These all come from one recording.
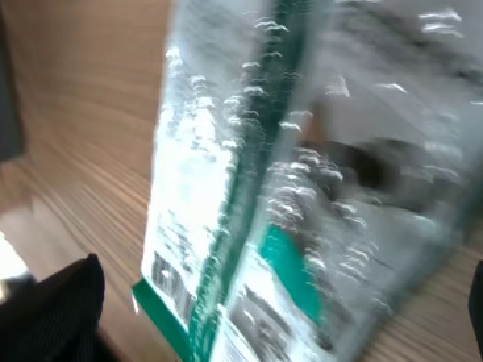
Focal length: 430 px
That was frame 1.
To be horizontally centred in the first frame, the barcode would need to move right.
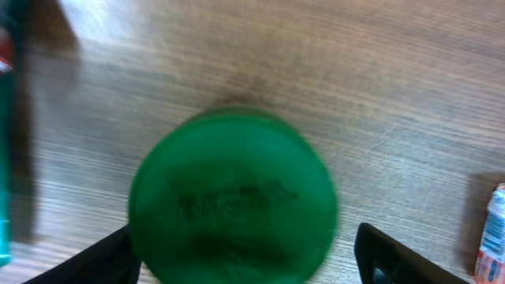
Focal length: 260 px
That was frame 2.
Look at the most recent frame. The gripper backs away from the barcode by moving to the left.
